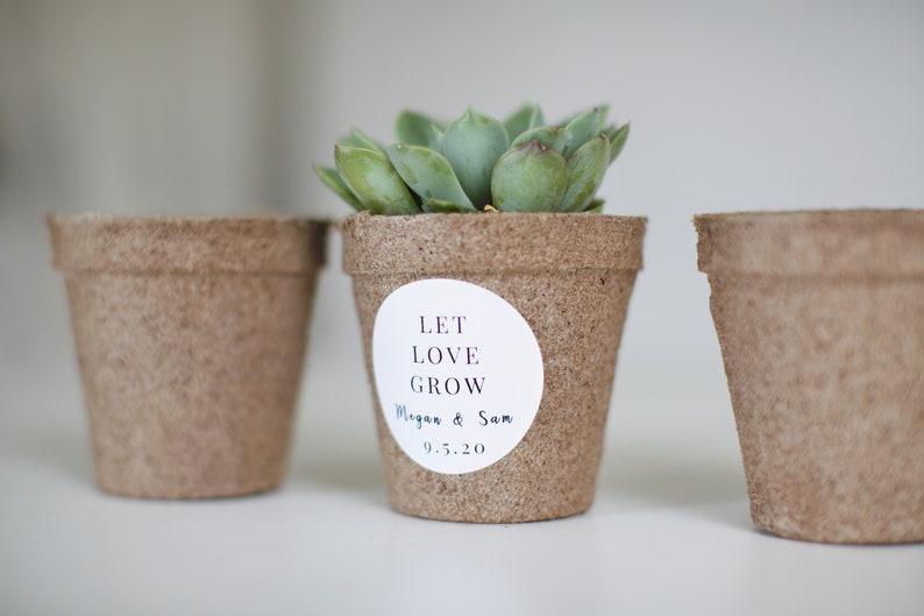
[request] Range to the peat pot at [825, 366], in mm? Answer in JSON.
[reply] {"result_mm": 291}
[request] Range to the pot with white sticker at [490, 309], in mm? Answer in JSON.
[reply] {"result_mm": 311}
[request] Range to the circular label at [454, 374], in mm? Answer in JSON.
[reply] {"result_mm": 314}
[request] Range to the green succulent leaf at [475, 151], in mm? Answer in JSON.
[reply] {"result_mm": 316}
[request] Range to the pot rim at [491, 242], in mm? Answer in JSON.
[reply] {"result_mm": 308}
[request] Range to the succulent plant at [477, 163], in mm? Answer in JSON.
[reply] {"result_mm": 317}
